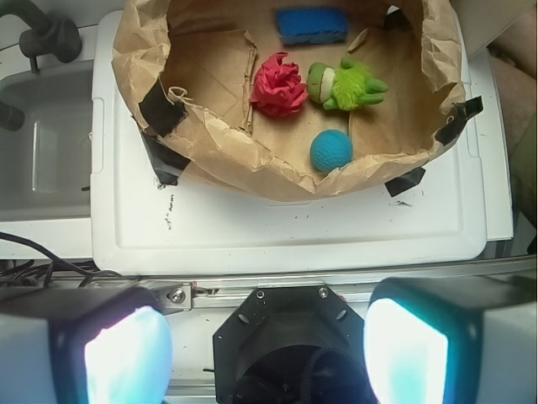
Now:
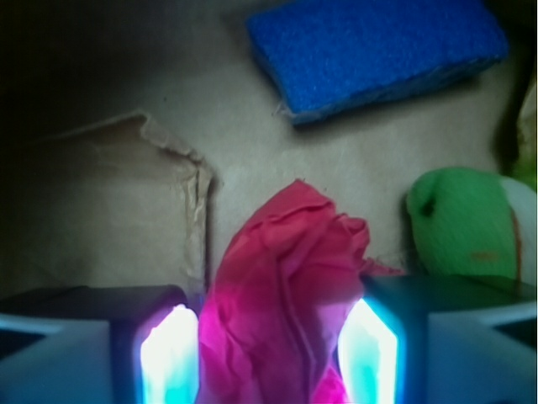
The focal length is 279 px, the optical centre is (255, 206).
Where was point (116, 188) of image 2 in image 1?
[231, 50]
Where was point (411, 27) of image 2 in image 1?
[316, 21]
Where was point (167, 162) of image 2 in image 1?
[247, 45]
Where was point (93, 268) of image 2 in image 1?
[219, 70]
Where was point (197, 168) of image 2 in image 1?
[254, 48]
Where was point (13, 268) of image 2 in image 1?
[194, 66]
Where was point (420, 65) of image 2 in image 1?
[316, 30]
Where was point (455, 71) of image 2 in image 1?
[330, 35]
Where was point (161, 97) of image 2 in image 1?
[248, 29]
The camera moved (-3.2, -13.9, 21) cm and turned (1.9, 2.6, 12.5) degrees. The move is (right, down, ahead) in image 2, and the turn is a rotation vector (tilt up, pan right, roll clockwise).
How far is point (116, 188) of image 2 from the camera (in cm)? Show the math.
Match in image 1: (231, 50)
Lens distortion: small
Corrected for the turn = (231, 50) rotated by (-1.9, -2.6, -12.5) degrees = (187, 71)
Disparity in y = 71 - 188 = -117 px
Pixels from centre = 71 - 206 = -135 px
Depth = (focal length * move down - pixels from centre * move ahead) / disparity = (279 * (-13.9) - (-135) * 21) / (-117) = (-3878.1 - (-2835)) / (-117) = -1043.1 / (-117) = 8.9 cm
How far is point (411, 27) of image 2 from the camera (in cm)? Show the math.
Match in image 1: (316, 21)
Lens distortion: too large to triangulate
Depth ~ 6.8 cm
